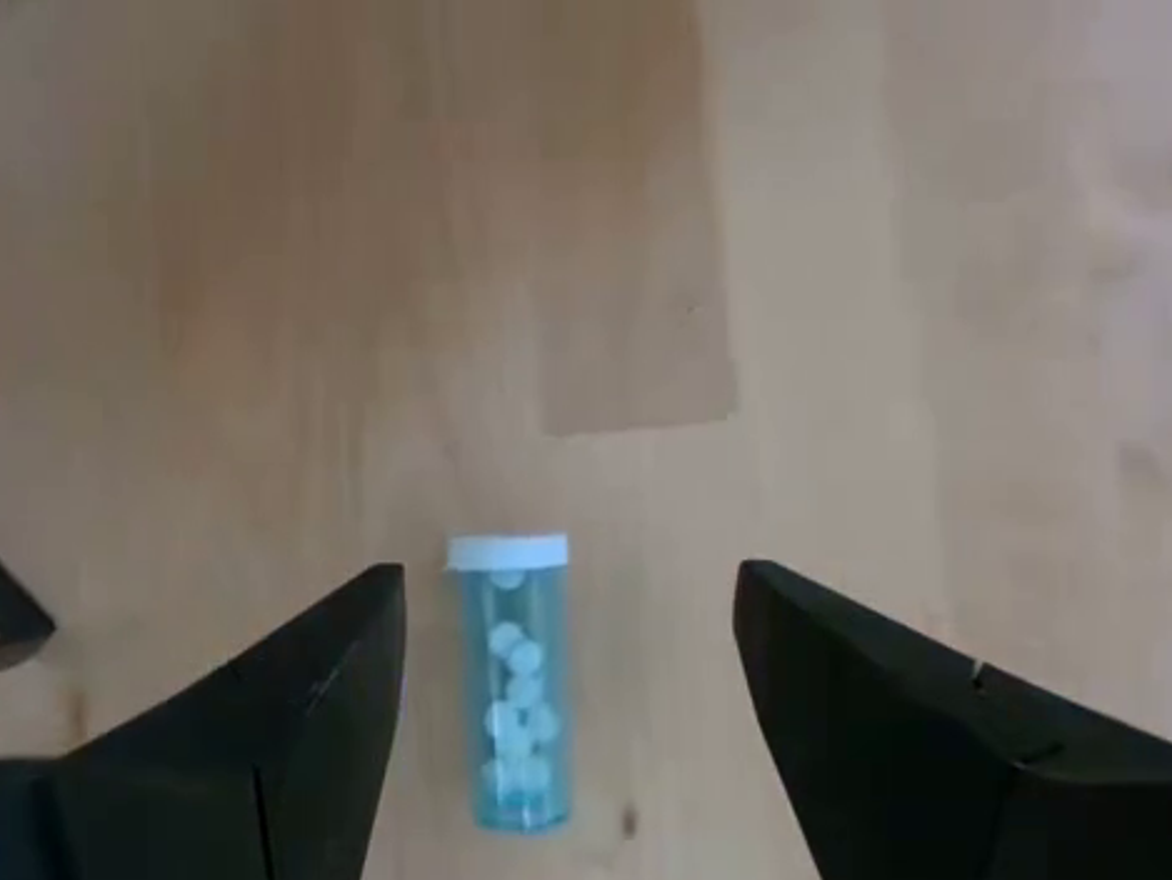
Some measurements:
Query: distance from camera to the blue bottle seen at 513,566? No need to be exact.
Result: 17 cm
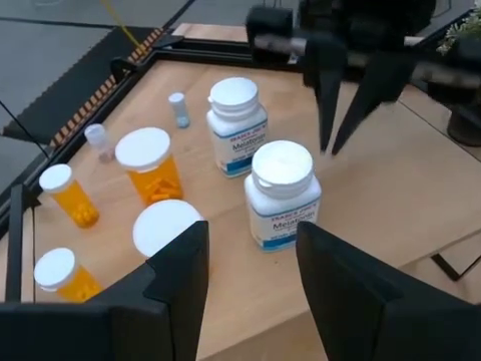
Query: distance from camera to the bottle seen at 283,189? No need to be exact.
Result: 20 cm
